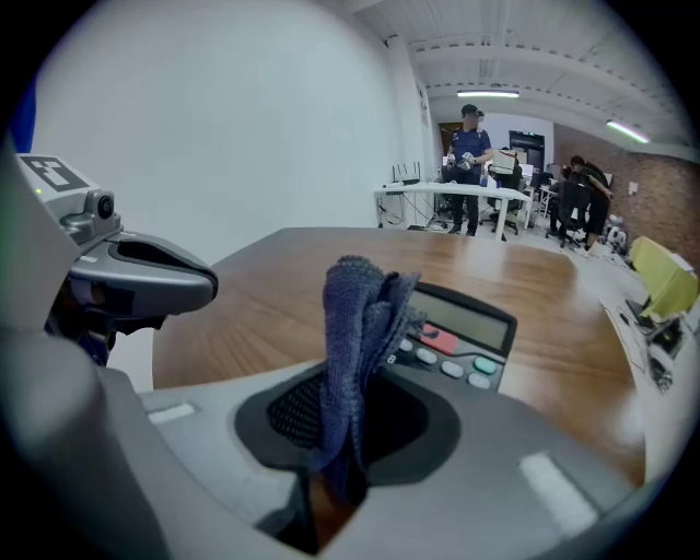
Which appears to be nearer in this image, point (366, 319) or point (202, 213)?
point (366, 319)

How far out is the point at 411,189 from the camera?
122.5 centimetres

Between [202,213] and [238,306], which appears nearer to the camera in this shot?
[238,306]

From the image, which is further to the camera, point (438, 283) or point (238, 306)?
point (238, 306)

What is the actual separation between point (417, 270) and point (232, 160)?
767 millimetres

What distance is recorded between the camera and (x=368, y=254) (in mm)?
354

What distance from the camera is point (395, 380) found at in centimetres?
7.5

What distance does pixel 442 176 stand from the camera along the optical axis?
2.492 m

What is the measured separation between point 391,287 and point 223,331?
0.875 feet

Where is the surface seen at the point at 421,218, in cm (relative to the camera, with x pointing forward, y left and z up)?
(229.6, -107.2, 94.3)

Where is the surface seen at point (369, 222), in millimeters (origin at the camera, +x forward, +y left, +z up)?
(1404, -162, 512)

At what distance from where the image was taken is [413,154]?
173.2 centimetres

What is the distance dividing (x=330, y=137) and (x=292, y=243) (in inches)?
33.26

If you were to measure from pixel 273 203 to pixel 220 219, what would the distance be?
0.834 feet

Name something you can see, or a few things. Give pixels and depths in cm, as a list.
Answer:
- dark blue cloth (361,317): 8.4 cm

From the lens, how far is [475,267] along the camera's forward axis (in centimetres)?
25.0

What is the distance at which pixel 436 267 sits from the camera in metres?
0.270

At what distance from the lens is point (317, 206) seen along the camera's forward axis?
0.904 metres
